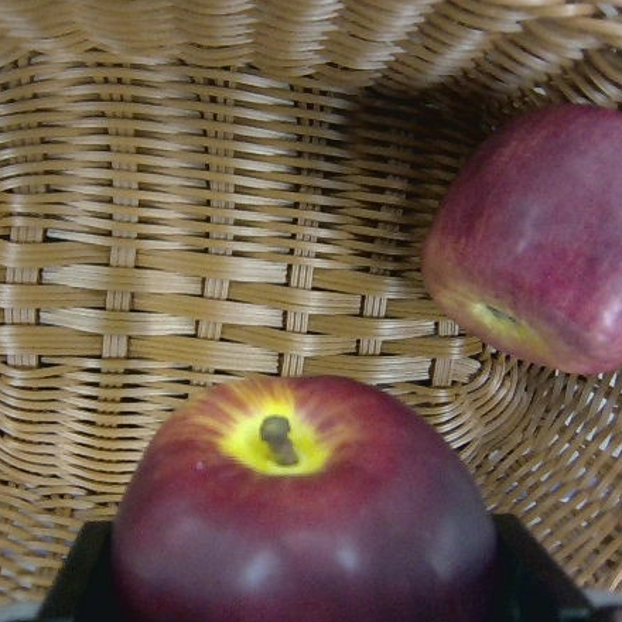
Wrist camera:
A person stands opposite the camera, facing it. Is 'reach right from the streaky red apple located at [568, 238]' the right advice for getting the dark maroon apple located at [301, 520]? yes
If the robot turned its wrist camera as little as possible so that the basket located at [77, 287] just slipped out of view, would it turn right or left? right
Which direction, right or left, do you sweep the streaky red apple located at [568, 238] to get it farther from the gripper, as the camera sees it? right
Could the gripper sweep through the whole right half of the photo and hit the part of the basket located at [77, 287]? no
